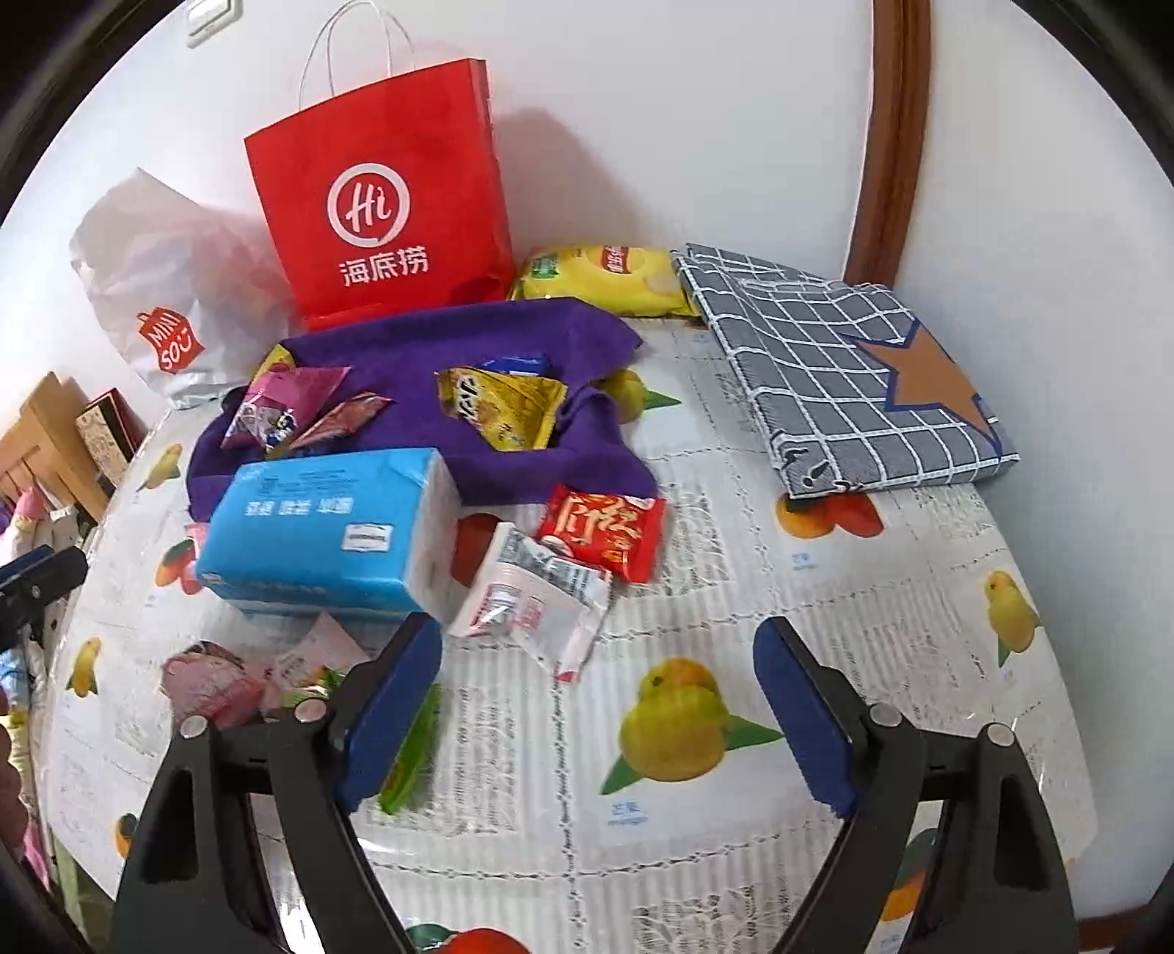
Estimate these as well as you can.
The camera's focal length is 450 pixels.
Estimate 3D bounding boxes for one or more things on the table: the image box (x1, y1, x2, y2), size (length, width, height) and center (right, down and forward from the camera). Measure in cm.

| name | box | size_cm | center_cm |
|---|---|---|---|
| white plastic snack packet | [449, 522, 613, 682] | [6.4, 6.1, 2.7] | [-2.5, 6.2, 21.8] |
| red snack packet | [536, 485, 666, 583] | [6.3, 4.6, 2.2] | [0.8, 3.1, 24.8] |

